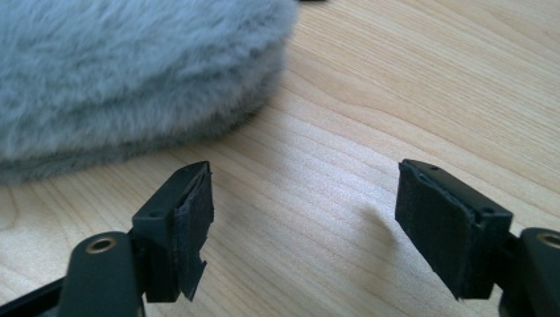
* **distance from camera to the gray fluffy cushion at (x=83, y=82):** 3.6 in.
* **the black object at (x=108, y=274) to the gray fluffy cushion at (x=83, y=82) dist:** 2.5 in.
